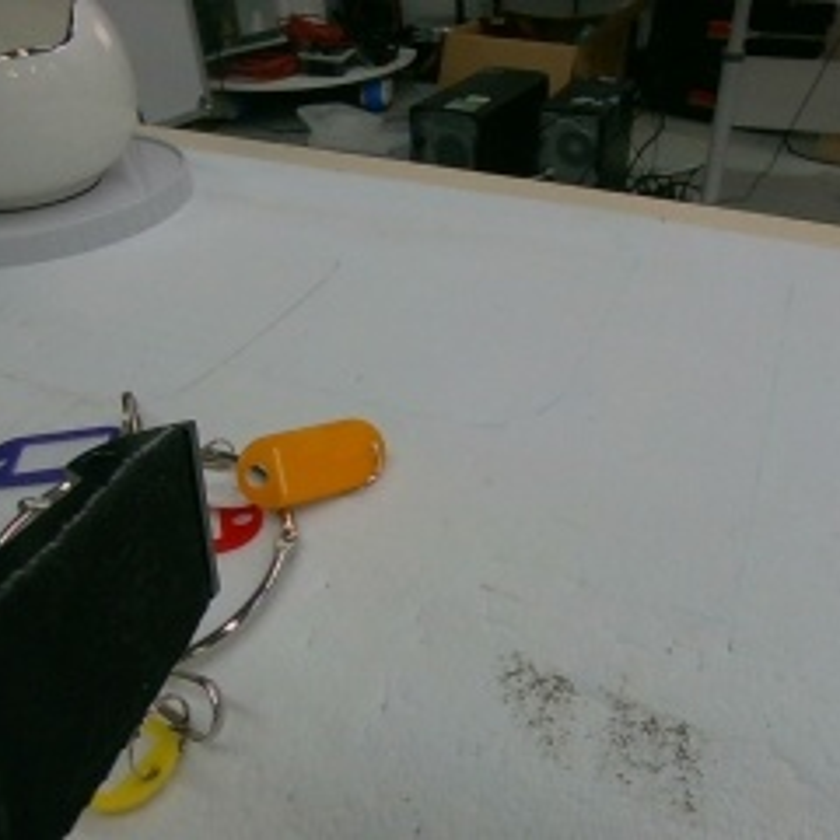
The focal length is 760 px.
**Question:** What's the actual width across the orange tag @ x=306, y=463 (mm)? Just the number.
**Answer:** 22

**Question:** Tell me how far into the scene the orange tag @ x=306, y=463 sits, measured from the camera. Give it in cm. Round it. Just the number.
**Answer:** 23

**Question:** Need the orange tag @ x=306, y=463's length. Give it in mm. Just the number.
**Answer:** 44

